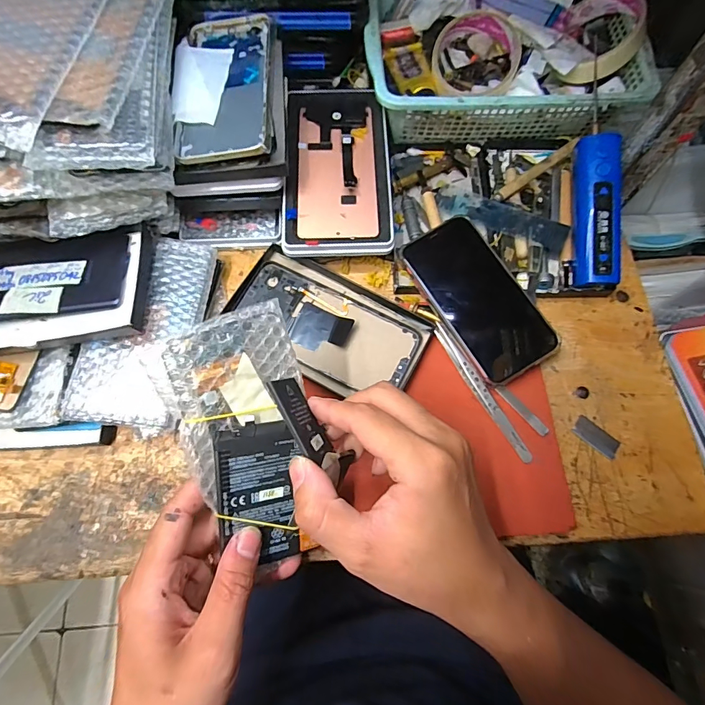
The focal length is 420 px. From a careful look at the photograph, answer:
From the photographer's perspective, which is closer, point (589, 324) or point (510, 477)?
point (510, 477)

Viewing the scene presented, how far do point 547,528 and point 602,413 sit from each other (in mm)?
111

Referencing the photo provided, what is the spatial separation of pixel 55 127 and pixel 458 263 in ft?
1.052

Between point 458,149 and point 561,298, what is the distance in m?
0.186

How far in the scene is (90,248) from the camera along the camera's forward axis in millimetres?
353

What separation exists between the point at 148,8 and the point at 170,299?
221mm

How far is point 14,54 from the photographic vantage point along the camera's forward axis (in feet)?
0.919

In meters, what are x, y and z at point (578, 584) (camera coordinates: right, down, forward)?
(0.391, 0.402, 0.722)

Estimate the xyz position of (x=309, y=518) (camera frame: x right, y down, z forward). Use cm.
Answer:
(-2.1, 8.2, 20.6)

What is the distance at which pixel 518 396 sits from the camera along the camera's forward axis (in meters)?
0.355

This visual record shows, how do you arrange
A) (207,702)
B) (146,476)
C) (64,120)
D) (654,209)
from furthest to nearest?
(654,209) > (146,476) > (64,120) > (207,702)

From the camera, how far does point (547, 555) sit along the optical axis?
842mm

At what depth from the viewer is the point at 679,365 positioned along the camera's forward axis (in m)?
0.381

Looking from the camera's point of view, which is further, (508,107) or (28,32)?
(508,107)

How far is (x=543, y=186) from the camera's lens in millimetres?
427

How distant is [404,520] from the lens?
20.7 cm

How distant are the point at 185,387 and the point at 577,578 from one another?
789mm

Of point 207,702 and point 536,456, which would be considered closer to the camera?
point 207,702

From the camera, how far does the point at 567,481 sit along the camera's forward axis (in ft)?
1.109

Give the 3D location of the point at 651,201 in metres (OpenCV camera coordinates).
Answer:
(0.383, -0.194, 0.533)

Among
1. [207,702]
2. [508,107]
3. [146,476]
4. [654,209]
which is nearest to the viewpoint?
[207,702]

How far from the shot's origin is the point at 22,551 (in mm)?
318

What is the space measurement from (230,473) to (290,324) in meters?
0.160
